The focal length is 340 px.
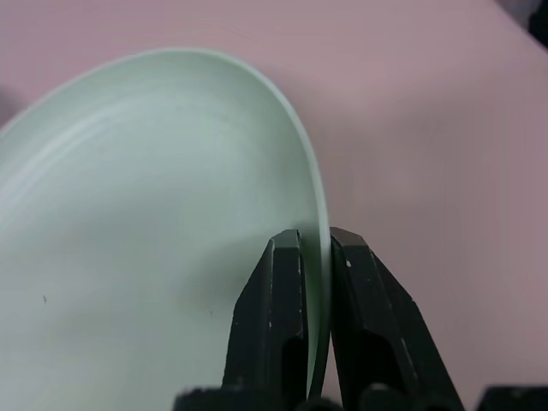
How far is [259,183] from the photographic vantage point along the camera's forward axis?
0.125 m

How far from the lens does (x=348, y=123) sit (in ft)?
0.488

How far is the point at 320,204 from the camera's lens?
9.0 centimetres

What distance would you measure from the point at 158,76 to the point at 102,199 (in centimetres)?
6.5

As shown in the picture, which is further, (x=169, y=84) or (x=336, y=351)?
(x=169, y=84)

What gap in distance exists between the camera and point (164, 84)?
0.155m

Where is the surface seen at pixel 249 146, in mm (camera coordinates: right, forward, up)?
(-8, 129, 23)

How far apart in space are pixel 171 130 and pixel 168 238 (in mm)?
52

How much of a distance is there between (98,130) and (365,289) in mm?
156

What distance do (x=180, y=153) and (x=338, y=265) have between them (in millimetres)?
99

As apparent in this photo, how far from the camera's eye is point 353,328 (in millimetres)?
65

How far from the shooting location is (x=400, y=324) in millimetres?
65

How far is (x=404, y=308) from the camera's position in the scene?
67 millimetres

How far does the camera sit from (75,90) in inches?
6.56

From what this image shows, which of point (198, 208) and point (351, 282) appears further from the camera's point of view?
point (198, 208)

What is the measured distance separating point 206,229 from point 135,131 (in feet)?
0.230

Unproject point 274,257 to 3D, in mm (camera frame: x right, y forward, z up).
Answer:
(1, 79, -12)

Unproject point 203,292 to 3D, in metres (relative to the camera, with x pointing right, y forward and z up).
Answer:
(-0.023, 0.118, -0.030)

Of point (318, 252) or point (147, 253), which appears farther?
point (147, 253)

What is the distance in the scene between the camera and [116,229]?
0.493 feet

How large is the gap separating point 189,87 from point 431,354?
134 millimetres
